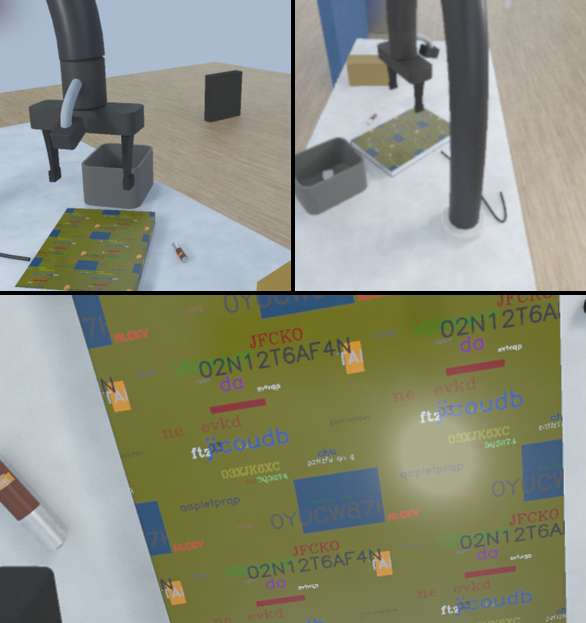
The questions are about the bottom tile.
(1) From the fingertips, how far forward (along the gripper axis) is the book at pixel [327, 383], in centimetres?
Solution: About 10.2 centimetres.
